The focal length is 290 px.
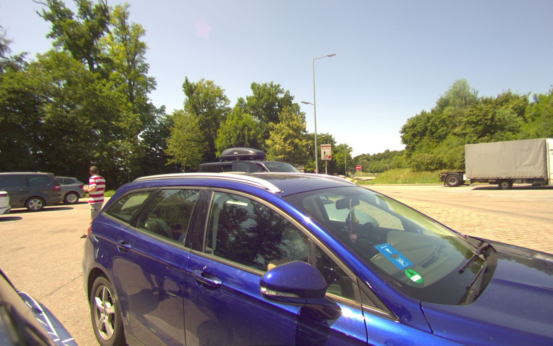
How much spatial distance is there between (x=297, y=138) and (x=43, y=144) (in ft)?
71.6

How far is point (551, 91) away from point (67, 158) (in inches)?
2098

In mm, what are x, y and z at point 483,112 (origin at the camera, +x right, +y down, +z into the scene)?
(25984, -7119, 35357)

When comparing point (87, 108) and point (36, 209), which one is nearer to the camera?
point (36, 209)

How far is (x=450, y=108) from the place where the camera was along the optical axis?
43225 mm

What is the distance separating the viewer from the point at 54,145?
78.9ft

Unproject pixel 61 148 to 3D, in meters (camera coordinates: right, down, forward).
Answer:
(-17.51, -1.92, 23.90)

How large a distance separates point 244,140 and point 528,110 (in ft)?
120

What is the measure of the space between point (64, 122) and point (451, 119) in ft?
169

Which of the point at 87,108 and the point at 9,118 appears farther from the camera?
the point at 87,108

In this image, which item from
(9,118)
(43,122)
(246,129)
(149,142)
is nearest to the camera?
(9,118)

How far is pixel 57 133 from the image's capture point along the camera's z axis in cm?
2500

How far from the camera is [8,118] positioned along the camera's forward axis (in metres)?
20.9

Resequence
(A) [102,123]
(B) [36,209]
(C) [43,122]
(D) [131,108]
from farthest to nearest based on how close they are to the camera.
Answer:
(D) [131,108], (A) [102,123], (C) [43,122], (B) [36,209]

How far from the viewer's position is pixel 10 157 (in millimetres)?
20852

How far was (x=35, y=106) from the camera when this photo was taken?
2557cm

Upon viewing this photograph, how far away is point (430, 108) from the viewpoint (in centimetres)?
4932

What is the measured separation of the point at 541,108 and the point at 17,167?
174 feet

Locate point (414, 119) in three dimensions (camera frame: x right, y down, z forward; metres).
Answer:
(24.82, -8.95, 50.19)

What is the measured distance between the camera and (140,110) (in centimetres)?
3573

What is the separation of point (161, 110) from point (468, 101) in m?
45.0

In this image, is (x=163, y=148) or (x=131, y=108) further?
(x=163, y=148)

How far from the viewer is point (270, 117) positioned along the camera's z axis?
7489 cm
